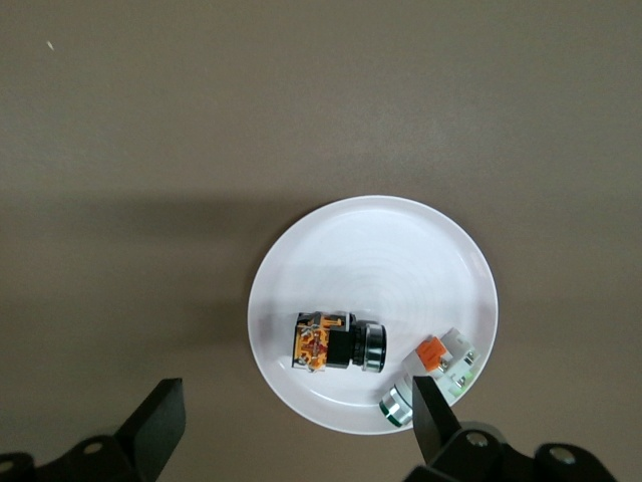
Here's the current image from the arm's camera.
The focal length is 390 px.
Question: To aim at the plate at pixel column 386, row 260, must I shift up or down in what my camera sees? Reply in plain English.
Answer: It's up.

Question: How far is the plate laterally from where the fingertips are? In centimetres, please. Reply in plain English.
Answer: 6.0 centimetres to the right or so.

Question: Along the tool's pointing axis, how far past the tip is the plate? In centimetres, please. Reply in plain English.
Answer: About 13.5 centimetres.

